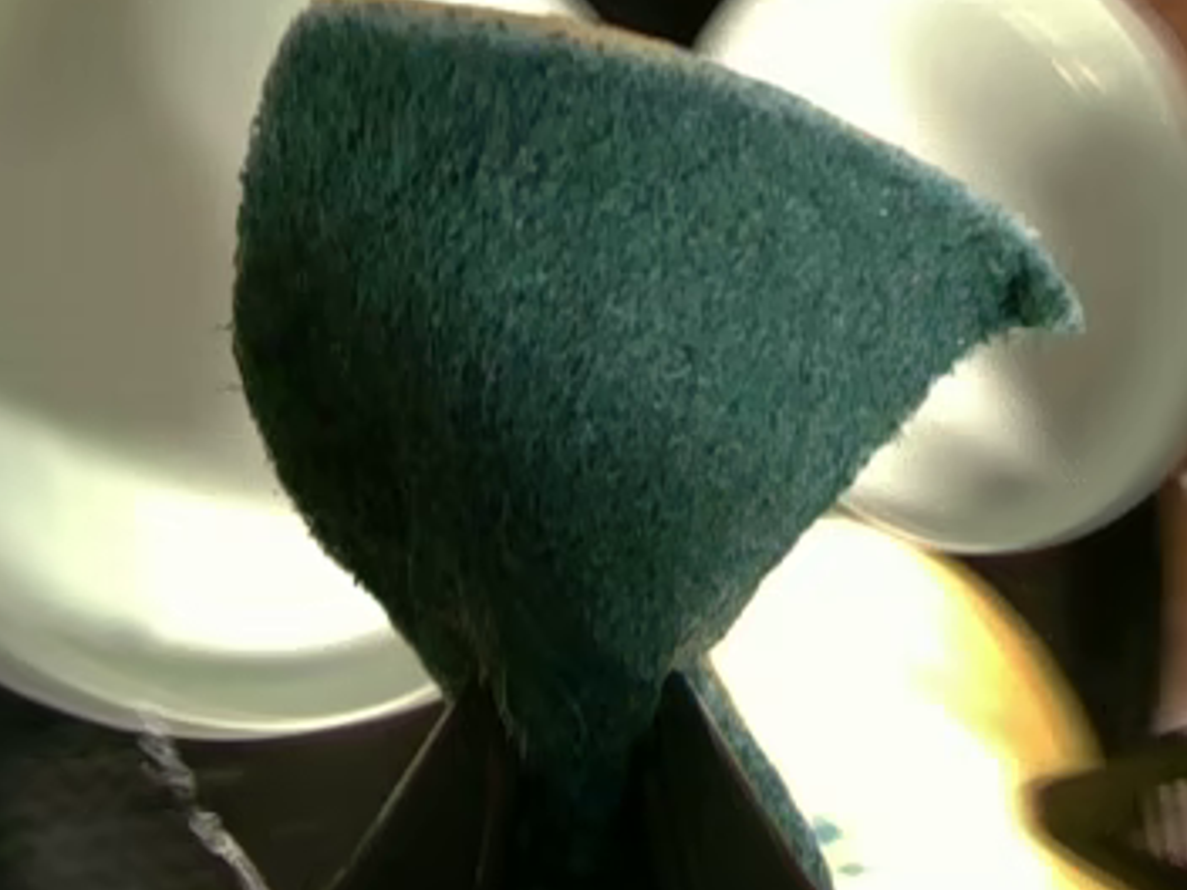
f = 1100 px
width of the green sponge = 5.7 cm
depth reading for the green sponge = 8.3 cm
